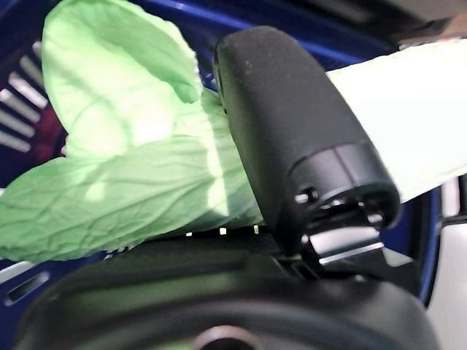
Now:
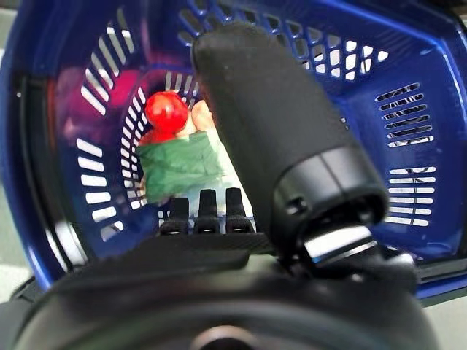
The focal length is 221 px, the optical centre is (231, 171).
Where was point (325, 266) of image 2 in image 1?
on the gripper
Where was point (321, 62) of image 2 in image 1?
hidden
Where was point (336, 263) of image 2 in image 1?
on the gripper
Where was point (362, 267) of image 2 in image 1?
on the gripper
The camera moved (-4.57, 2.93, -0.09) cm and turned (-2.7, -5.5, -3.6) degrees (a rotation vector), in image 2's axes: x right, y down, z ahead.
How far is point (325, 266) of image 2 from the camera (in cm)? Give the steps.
In image 1: it moves with the camera, so can't triangulate
Depth: about 5.4 cm
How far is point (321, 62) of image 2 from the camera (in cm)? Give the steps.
In image 1: hidden, so can't triangulate
Depth: about 30.3 cm
